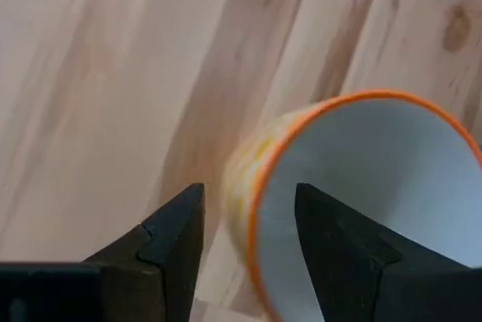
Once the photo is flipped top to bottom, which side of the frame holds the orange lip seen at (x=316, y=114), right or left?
right
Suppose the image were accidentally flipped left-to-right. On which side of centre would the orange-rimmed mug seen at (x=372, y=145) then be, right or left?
left
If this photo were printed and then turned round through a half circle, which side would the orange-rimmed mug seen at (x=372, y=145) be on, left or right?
left
